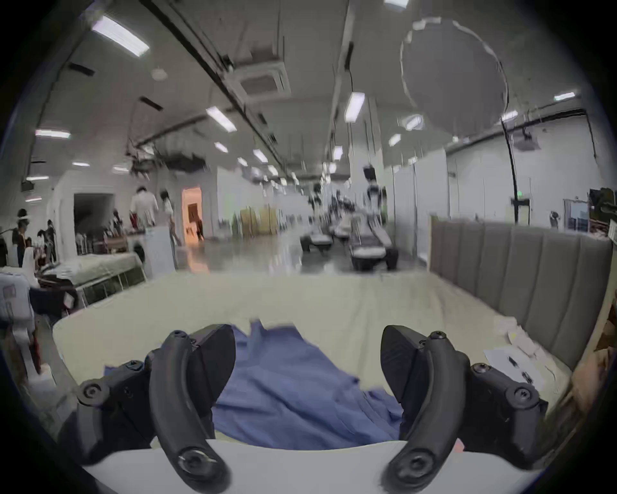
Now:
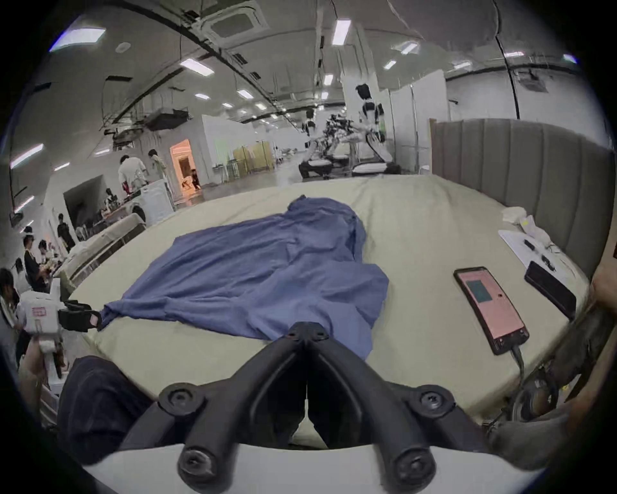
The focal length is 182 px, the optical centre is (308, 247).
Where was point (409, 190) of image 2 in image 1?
[405, 299]
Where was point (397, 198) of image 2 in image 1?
[392, 313]
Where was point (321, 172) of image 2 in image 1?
[321, 248]
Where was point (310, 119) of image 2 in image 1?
[317, 193]
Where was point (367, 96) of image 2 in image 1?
[372, 178]
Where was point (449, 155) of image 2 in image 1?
[447, 254]
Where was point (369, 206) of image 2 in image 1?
[365, 323]
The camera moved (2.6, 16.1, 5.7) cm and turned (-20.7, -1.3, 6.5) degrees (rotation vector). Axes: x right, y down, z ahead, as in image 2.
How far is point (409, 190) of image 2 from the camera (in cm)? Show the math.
Match in image 1: (405, 299)
Lens distortion: too large to triangulate
Estimated depth ≈ 68.5 cm
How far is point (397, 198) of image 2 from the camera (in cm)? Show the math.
Match in image 1: (392, 313)
Lens distortion: too large to triangulate
Estimated depth ≈ 61.1 cm
